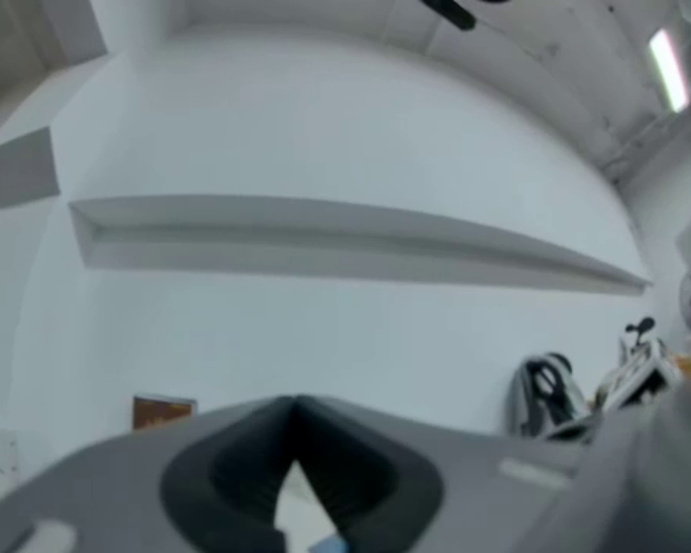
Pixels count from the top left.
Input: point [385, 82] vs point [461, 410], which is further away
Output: Point [385, 82]
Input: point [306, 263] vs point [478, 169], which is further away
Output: Point [478, 169]
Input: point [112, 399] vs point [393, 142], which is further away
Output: Point [393, 142]
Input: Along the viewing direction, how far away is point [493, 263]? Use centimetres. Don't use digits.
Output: Ninety-two centimetres
